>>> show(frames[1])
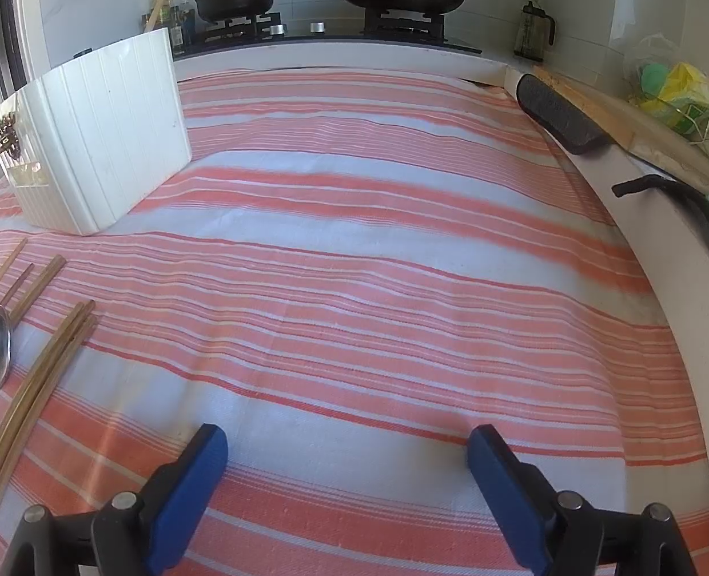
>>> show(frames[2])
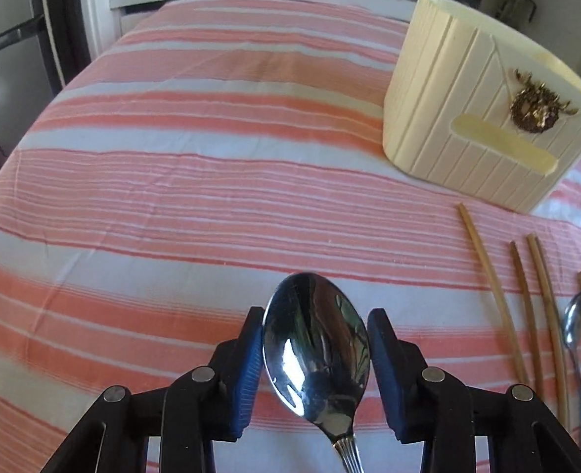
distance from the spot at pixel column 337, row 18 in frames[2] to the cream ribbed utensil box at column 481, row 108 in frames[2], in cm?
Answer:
40.9 centimeters.
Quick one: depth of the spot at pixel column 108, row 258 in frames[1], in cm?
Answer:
17.7 centimeters.
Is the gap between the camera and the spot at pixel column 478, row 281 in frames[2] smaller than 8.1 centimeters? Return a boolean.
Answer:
False
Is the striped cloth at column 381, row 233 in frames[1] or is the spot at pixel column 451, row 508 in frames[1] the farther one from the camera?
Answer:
The striped cloth at column 381, row 233 in frames[1].
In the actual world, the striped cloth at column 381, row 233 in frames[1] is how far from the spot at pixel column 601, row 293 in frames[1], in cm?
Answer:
12.9 centimeters.
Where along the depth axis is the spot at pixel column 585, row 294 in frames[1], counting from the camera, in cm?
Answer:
15.9 centimeters.
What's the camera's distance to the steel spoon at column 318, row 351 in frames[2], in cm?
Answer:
9.2 centimeters.
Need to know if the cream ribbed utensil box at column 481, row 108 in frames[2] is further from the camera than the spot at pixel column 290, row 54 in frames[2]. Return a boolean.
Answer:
False
